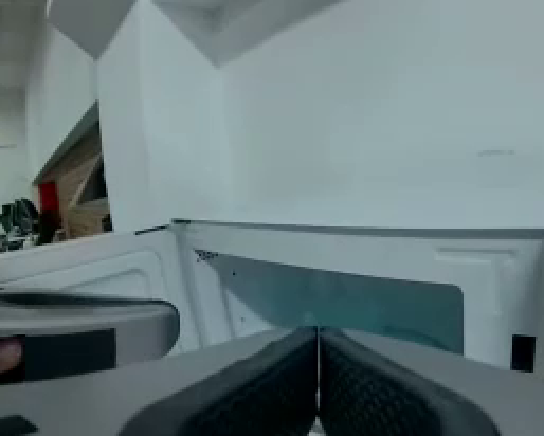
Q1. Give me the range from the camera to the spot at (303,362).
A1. roughly 104 millimetres

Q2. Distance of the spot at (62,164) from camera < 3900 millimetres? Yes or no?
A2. yes

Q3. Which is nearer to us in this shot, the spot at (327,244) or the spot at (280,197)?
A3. the spot at (327,244)

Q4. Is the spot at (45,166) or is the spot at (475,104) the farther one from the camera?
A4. the spot at (45,166)

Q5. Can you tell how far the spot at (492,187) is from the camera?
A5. roughly 351 millimetres

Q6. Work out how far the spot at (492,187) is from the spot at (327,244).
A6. roughly 293 millimetres

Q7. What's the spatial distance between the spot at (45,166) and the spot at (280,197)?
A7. roughly 2879 millimetres

